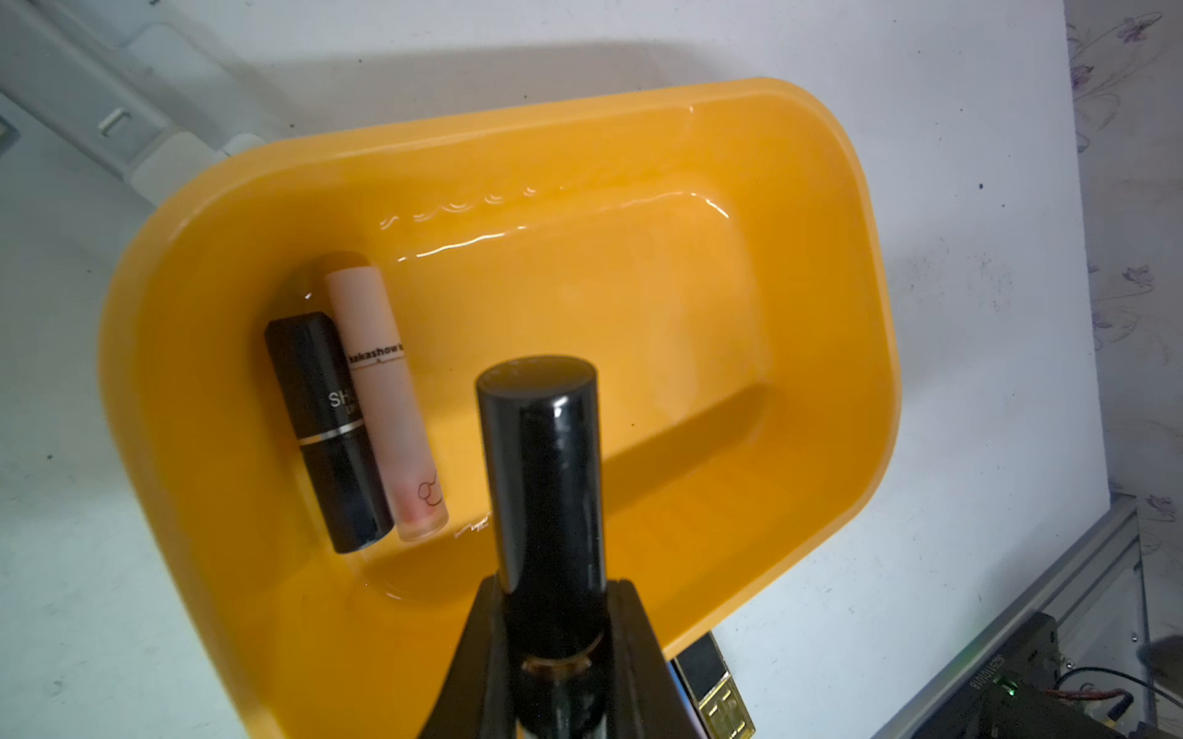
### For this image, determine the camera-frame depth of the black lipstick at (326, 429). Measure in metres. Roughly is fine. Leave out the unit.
0.14

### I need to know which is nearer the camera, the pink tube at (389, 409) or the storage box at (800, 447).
pink tube

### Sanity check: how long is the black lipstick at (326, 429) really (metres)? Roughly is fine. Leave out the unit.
0.08

